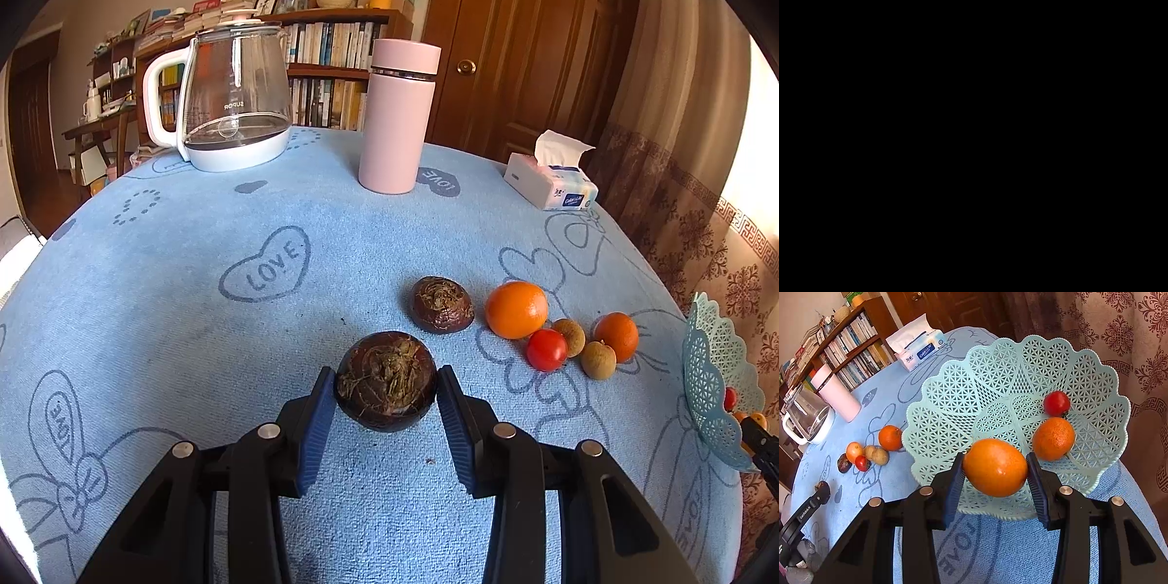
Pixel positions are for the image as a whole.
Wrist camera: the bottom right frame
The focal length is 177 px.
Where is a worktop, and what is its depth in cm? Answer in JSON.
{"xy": [1002, 555], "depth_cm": 10.7}
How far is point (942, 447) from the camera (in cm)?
17.4
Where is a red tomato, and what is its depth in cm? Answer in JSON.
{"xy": [1057, 403], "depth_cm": 17.5}
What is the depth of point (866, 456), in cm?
21.4
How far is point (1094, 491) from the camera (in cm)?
12.2
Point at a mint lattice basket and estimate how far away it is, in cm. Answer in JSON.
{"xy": [996, 368], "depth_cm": 24.0}
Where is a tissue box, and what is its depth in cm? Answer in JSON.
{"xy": [920, 351], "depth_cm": 38.6}
